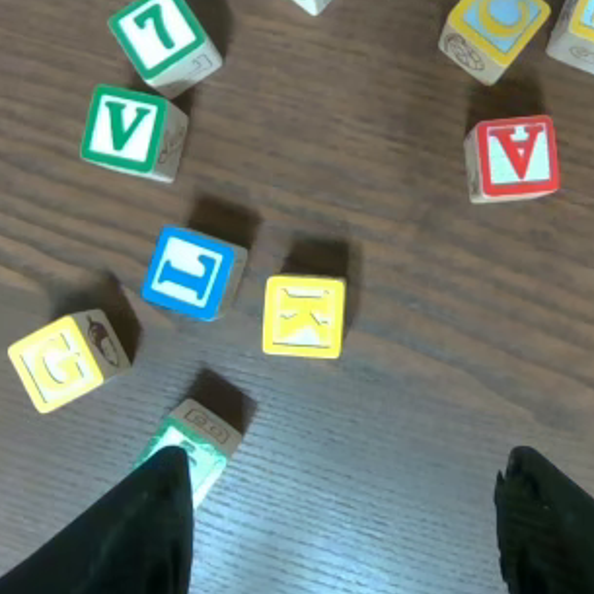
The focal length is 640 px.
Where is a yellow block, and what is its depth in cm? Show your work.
Location: (302, 320)
Opposite edges: (263, 314), (343, 318)
Size in pixels = √((343 - 263)² + (318 - 314)²) = 80 px
Actual size ≈ 3.1 cm
Distance = focal length × actual size / size in pixels = 640 × 3.1 / 80 = 24.8 cm
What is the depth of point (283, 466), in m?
0.274
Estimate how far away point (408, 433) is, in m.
0.272
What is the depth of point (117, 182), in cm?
27.6
